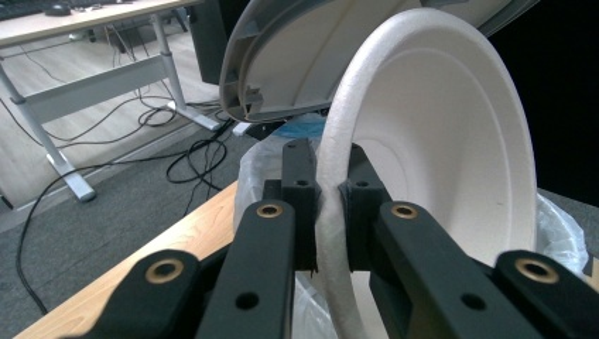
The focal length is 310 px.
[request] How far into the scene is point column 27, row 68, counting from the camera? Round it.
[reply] approx. 104 in
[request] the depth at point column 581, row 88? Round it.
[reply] approx. 40 in
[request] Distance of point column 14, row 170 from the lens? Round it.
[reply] approx. 64 in
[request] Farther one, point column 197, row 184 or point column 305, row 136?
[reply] point column 197, row 184
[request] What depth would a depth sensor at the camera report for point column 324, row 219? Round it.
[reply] approx. 3 in
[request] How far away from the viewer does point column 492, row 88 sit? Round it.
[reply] approx. 7 in
